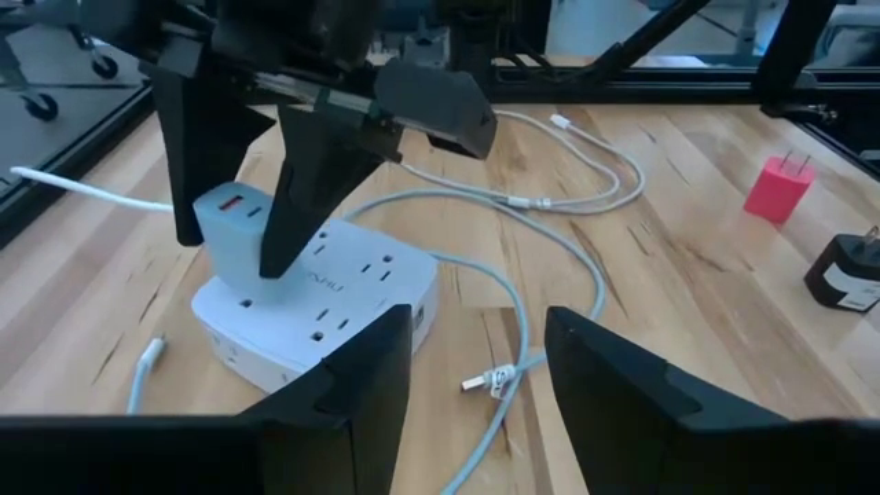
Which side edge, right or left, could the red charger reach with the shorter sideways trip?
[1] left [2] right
2
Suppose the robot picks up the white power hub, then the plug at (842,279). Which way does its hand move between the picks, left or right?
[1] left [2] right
2
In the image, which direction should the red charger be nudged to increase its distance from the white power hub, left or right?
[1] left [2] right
2
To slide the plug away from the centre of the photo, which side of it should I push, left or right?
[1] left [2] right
1
